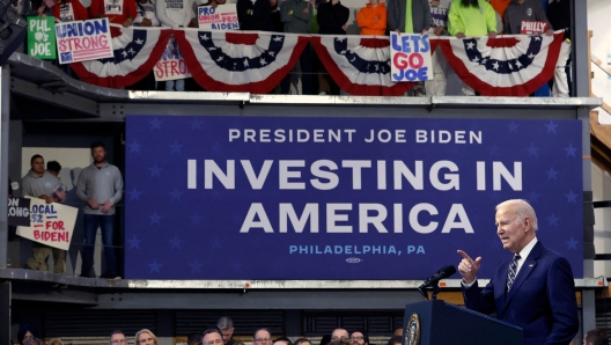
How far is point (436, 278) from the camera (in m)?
6.035
